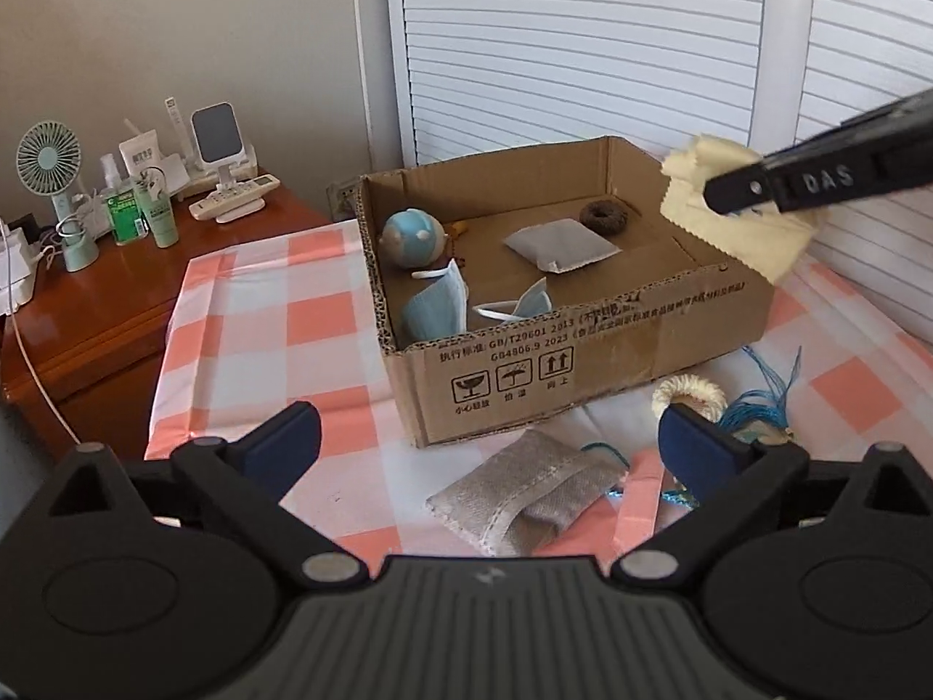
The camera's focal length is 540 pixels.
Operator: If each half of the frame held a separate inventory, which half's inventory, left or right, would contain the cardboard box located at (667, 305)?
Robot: right
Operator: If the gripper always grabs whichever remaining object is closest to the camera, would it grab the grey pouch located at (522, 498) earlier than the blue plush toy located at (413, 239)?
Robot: yes
